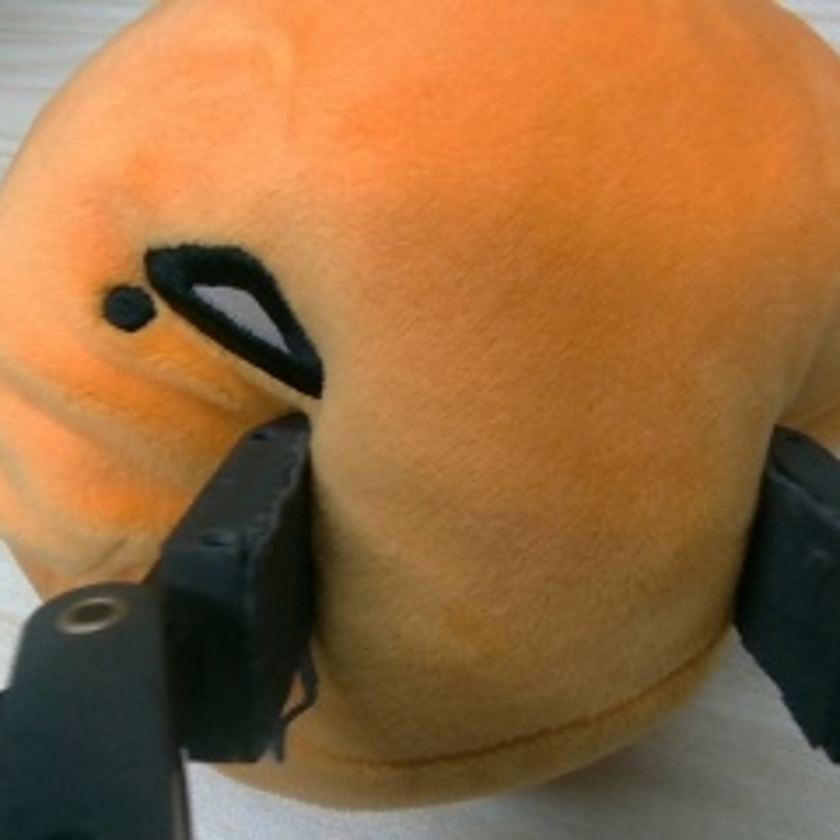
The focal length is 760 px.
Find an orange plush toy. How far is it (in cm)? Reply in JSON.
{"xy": [484, 351], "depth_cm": 6.7}
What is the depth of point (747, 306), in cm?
7.1
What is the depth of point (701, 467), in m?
0.074
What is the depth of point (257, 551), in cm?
6.5
